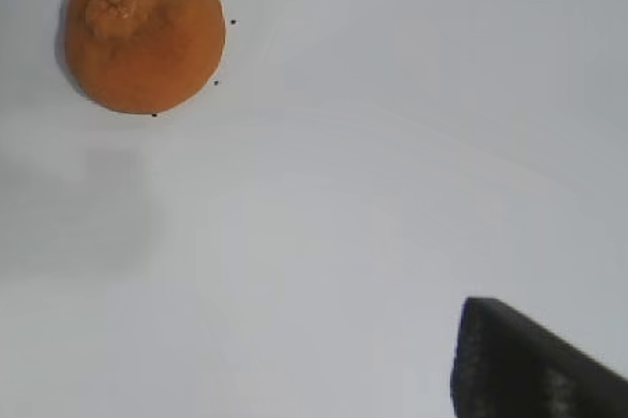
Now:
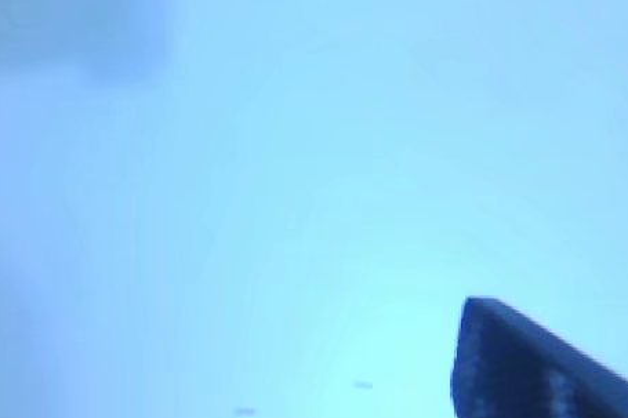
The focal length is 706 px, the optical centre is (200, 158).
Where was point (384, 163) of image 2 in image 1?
out of view
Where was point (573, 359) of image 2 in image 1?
on the gripper
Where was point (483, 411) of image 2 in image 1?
on the gripper
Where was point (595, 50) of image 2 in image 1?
out of view
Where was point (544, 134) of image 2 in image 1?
out of view
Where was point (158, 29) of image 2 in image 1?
out of view
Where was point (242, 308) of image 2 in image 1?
out of view
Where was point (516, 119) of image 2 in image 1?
out of view
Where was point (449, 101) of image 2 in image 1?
out of view
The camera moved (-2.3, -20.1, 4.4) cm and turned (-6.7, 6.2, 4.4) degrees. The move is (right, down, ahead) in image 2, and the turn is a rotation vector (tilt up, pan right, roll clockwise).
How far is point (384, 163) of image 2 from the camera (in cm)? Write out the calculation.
Same point in image 1: out of view, so can't triangulate
Depth ≈ 27.6 cm
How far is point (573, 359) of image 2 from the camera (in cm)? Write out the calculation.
Same point in image 1: it moves with the camera, so can't triangulate
Depth ≈ 9.8 cm
